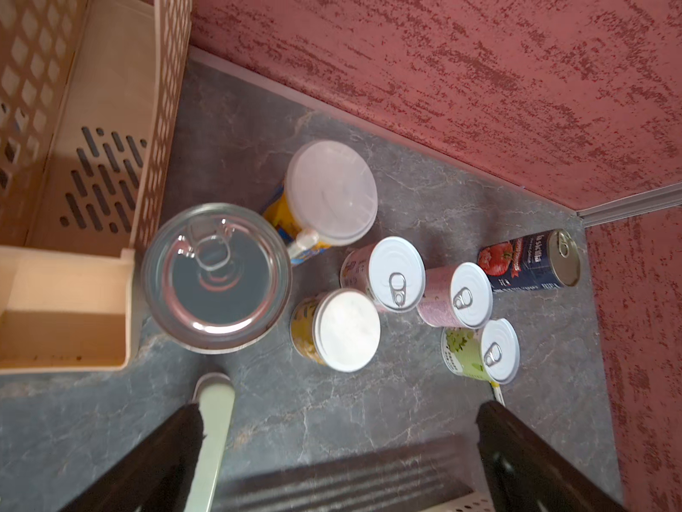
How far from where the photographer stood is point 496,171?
551mm

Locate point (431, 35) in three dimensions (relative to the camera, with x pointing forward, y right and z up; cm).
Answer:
(30.4, 9.6, 22.0)

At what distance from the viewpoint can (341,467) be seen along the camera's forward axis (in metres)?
0.303

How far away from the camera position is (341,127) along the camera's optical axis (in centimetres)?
37.9

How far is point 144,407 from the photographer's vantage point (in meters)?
0.234

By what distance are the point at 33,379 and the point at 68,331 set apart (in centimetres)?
3.7

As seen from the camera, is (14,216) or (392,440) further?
(392,440)

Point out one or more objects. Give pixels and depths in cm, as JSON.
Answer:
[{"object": "blue-labelled can", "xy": [218, 276], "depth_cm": 17.8}]

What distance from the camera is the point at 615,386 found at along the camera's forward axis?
625mm

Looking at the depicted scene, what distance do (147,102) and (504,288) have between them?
1.635ft

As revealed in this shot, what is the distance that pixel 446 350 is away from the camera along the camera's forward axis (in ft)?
1.273

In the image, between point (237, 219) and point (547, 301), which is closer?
point (237, 219)

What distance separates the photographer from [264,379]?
11.09 inches

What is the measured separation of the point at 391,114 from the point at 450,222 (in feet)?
0.580

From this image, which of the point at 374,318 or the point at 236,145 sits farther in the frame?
the point at 236,145

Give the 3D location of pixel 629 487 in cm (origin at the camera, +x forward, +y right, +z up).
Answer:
(58.8, 58.9, -44.1)

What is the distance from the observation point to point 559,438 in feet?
1.592

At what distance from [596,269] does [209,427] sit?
850mm
